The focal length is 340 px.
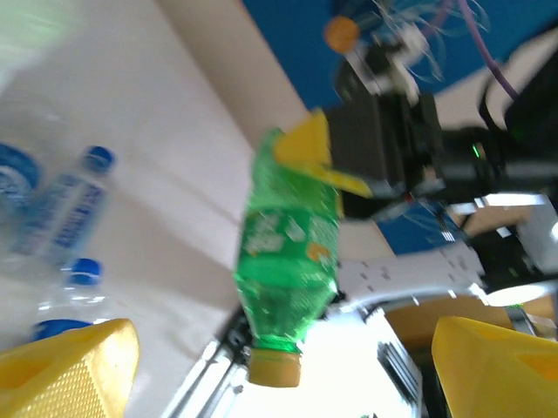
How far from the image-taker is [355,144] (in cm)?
19.1

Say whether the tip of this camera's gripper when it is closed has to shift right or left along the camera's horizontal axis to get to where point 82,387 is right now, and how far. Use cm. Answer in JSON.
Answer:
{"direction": "left", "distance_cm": 4.2}

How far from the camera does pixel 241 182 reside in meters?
0.653

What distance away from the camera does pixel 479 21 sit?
53.8 cm

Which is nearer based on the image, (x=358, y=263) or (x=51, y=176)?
(x=51, y=176)

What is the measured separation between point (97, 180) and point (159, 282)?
0.151 meters

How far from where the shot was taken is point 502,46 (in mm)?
542

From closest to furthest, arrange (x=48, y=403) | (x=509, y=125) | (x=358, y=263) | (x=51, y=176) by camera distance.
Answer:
(x=48, y=403), (x=509, y=125), (x=51, y=176), (x=358, y=263)

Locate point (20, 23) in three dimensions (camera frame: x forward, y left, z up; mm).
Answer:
(427, 325, 233)

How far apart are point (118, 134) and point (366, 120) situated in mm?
395

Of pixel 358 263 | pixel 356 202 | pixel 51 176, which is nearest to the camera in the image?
pixel 356 202

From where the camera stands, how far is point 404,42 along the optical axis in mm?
245

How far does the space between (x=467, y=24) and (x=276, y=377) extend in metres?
0.611

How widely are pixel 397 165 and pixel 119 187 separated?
1.215 feet

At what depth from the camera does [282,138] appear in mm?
207

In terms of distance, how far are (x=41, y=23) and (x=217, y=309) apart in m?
0.454

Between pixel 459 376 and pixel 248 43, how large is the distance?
73.3 cm

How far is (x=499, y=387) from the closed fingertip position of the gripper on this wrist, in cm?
5.0

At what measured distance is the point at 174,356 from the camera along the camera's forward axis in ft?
1.346

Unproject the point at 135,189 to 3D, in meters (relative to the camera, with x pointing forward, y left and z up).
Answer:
(0.461, 0.194, 0.026)

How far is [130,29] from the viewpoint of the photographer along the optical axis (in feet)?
1.906

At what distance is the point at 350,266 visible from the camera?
474 millimetres

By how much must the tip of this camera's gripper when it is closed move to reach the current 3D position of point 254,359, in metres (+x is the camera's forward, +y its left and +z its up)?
(0.092, 0.015, -0.047)

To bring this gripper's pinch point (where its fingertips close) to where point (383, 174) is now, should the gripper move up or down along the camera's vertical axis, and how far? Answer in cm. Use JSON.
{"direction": "up", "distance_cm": 5.3}

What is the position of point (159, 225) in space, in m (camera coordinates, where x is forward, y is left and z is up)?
(0.469, 0.165, -0.023)

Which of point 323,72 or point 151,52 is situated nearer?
point 151,52

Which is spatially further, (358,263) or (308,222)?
(358,263)
